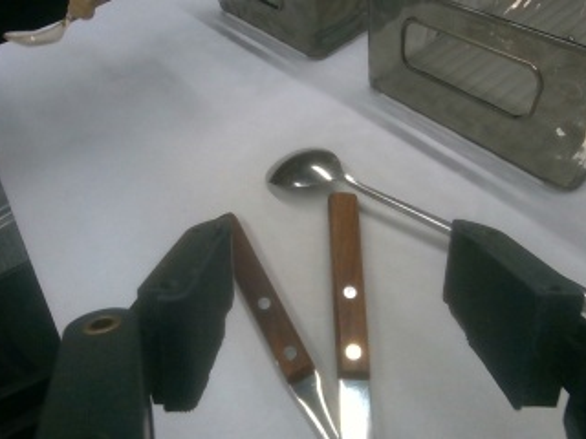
Has the spot at pixel (535, 57) got more than 3 inches of space between it and the camera? True or false?
True
Depth check: is the spot at pixel (533, 383) in front of the spot at pixel (96, 172) from the camera's point of view? True or false?
True
which is deeper the spot at pixel (43, 77) or the spot at pixel (575, 304)
The spot at pixel (43, 77)
Verify: the spot at pixel (572, 331) has smaller depth from the camera than the spot at pixel (478, 182). True or false?
True
